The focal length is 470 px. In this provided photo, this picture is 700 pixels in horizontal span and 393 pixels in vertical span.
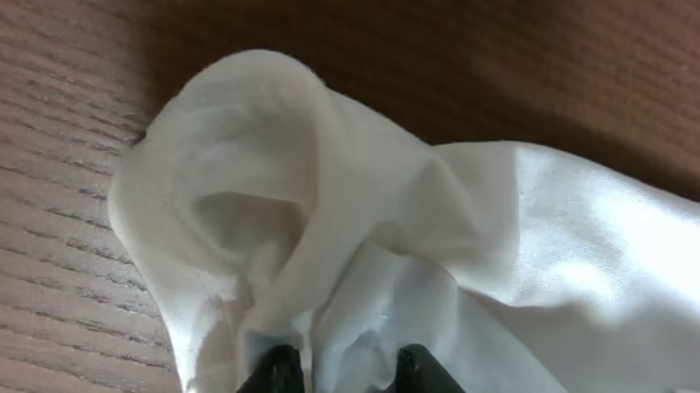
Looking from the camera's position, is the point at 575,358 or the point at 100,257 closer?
the point at 100,257

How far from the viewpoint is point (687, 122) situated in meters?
0.12

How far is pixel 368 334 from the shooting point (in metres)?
0.10

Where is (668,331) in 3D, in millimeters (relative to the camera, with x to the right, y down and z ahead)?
(92, 39, 134)

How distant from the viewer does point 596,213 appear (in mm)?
115

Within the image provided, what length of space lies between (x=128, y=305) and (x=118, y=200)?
0.03m

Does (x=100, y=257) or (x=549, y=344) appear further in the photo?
(x=549, y=344)

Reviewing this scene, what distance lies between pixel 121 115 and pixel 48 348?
60 mm

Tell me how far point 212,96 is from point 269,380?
0.05 meters

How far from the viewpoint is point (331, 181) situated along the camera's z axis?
0.323ft

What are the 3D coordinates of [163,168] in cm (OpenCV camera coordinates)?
(-3.8, -0.6, 9.5)

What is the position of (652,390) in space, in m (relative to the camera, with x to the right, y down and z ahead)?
(0.092, 0.059, 0.140)

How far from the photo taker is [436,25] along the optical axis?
100 millimetres

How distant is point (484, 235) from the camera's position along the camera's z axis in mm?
110

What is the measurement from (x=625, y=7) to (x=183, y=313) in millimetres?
120

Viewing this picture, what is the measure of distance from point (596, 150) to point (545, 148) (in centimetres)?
1.6

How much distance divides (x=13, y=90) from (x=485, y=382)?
0.13 meters

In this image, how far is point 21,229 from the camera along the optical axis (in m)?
0.10

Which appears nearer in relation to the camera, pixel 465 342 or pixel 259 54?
pixel 259 54

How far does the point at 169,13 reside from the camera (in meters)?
0.09

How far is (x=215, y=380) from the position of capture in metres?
0.11
